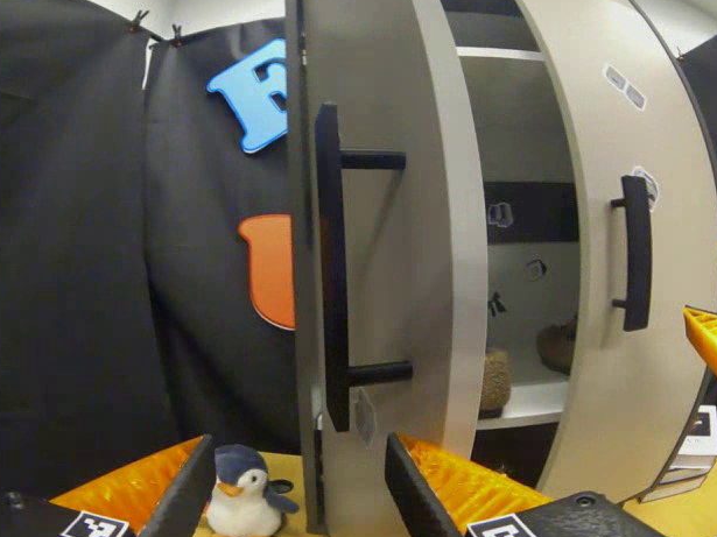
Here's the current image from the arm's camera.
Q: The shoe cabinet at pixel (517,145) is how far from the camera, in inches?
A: 22.4 in.
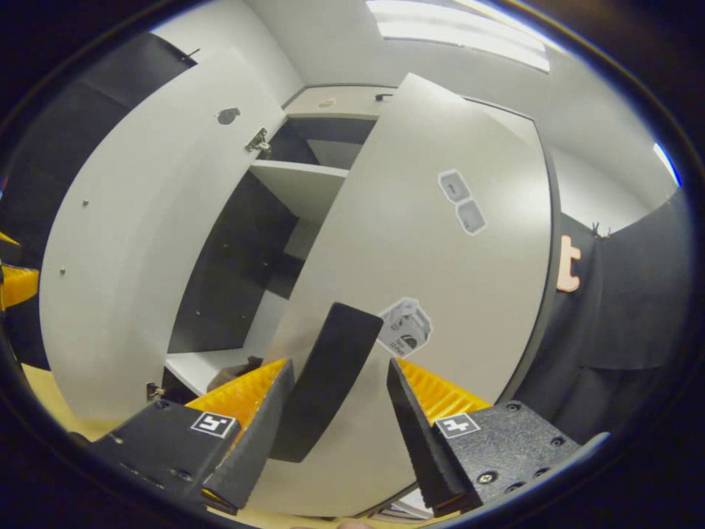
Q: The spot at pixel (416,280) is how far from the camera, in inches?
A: 7.6 in.
